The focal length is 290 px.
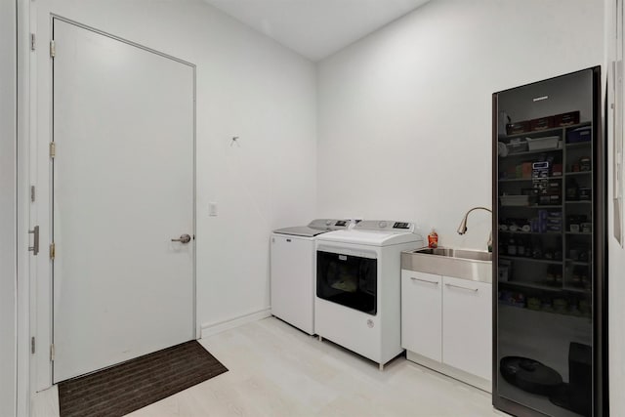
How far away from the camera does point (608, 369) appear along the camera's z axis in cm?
134

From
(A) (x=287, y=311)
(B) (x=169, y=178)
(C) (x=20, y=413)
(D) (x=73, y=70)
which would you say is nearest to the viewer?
(C) (x=20, y=413)

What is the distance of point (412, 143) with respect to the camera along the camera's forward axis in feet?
8.68

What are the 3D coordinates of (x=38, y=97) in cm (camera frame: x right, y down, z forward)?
(-172, -70, 184)

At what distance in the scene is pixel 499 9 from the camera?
2.15 m

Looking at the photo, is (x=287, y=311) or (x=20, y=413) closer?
(x=20, y=413)

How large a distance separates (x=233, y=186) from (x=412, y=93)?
1.86 metres

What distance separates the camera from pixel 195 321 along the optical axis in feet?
8.43

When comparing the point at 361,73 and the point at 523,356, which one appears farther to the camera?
the point at 361,73

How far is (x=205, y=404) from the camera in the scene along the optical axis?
1.75 m

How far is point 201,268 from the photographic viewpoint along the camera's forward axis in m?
2.59

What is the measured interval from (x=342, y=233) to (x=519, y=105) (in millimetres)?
1551

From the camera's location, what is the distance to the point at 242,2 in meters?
2.59

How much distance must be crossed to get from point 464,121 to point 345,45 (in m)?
1.64

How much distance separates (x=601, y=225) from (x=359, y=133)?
2.09 meters

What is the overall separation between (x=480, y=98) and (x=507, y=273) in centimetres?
134

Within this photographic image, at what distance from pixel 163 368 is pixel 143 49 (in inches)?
95.0

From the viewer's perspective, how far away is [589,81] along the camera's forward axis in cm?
143

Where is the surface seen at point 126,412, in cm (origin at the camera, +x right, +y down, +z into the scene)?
(-106, 116, 168)

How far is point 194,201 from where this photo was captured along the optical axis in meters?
2.55

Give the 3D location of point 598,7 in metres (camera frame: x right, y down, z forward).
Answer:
(1.72, -1.21, 1.77)

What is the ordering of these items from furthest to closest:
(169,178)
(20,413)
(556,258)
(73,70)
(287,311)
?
(287,311), (169,178), (73,70), (556,258), (20,413)
